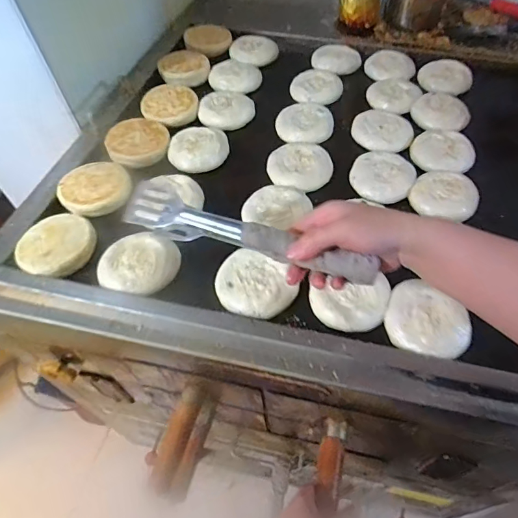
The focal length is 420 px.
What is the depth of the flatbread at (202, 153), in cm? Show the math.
Opposite edges: (167, 151), (229, 151)
Physical span ≈ 10.4 cm
Apparent span = 229 − 167 = 62 px
Distance from the camera = focal length × physical span ÷ apparent span = 420 × 10.4 ÷ 62 = 70.5 cm
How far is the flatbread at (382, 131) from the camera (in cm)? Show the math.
Opposite edges: (351, 128), (414, 134)
Physical span ≈ 11.1 cm
Apparent span = √((414 − 351)² + (134 − 128)²) = 63 px
Distance from the camera = focal length × physical span ÷ apparent span = 420 × 11.1 ÷ 63 = 74.0 cm
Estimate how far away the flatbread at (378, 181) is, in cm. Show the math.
Opposite edges: (349, 178), (416, 178)
Physical span ≈ 10.7 cm
Apparent span = 416 − 349 = 67 px
Distance from the camera = focal length × physical span ÷ apparent span = 420 × 10.7 ÷ 67 = 67.1 cm
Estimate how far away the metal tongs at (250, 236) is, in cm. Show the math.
Opposite edges: (129, 200), (374, 281)
Physical span ≈ 25.6 cm
Apparent span = √((374 − 129)² + (281 − 200)²) = 258 px
Distance from the camera = focal length × physical span ÷ apparent span = 420 × 25.6 ÷ 258 = 41.7 cm
